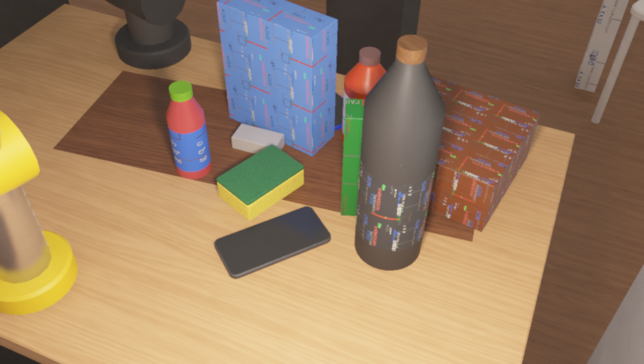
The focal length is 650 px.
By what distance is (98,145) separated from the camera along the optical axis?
999 mm

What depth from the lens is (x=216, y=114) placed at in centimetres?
105.6

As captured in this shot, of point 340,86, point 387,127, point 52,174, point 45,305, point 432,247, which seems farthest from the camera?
point 340,86

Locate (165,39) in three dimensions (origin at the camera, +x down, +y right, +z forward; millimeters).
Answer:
(-252, -277, 1145)

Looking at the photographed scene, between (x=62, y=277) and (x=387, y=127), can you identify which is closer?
(x=387, y=127)

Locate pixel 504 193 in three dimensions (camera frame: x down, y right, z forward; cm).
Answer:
(1.7, 26.1, 92.6)

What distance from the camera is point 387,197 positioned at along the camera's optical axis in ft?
2.42

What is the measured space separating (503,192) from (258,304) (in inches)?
14.97

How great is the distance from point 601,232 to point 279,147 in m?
1.38

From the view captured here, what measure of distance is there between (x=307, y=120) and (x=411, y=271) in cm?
26.9

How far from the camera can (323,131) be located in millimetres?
982

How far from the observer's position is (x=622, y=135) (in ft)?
7.59

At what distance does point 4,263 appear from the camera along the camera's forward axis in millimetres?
741

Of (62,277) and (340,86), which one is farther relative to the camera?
(340,86)

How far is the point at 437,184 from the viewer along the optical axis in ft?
2.85

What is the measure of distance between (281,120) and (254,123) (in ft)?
0.20

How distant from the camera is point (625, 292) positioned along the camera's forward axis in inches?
71.78

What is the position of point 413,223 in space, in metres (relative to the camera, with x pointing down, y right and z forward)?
(0.050, 0.110, 0.775)

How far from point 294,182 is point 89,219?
0.939 ft

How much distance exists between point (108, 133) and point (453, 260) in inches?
22.24

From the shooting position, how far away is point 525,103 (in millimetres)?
2441

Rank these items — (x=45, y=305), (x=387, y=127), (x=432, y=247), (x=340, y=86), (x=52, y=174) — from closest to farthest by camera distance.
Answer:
(x=387, y=127) < (x=45, y=305) < (x=432, y=247) < (x=52, y=174) < (x=340, y=86)

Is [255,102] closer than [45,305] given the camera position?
No
